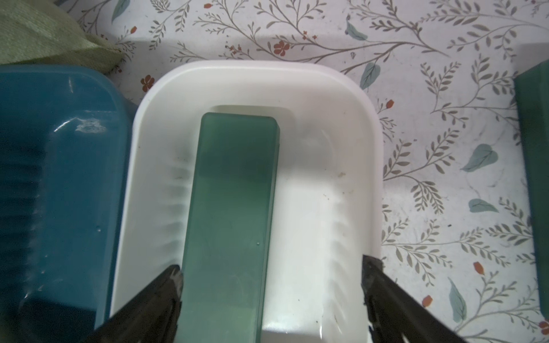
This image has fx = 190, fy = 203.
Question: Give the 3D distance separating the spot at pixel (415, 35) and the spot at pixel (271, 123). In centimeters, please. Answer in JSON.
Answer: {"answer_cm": 16.6}

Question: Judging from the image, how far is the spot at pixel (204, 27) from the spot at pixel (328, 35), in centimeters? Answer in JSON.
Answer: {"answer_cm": 13.3}

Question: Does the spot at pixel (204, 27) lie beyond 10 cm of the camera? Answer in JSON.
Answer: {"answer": true}

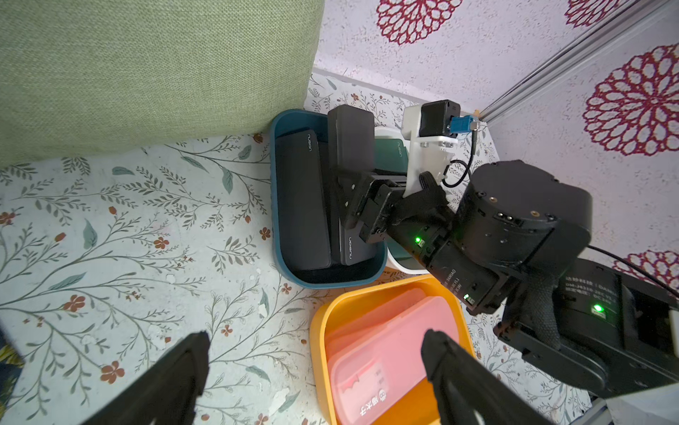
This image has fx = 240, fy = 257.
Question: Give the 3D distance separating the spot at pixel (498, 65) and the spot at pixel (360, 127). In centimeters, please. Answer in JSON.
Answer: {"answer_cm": 54.4}

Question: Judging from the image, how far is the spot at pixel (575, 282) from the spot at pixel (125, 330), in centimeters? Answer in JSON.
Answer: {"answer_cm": 39.2}

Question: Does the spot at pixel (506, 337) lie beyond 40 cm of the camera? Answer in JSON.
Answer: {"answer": false}

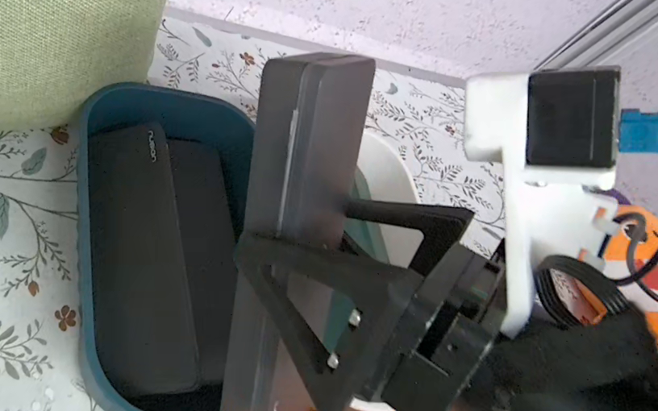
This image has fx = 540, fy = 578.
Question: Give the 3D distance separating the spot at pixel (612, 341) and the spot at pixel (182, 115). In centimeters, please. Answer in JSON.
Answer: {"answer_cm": 33.5}

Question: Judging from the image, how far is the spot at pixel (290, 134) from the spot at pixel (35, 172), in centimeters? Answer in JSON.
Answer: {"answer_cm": 27.0}

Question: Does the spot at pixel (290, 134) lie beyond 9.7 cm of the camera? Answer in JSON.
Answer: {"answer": true}

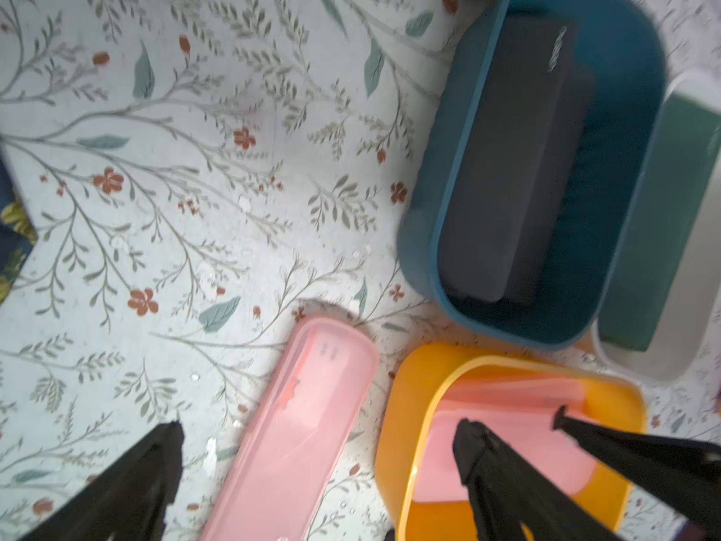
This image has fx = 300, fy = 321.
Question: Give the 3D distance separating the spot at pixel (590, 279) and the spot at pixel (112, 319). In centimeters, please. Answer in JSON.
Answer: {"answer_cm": 35.7}

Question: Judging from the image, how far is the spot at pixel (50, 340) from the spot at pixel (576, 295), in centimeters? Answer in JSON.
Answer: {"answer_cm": 38.5}

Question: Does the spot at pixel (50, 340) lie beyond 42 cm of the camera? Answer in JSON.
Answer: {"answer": false}

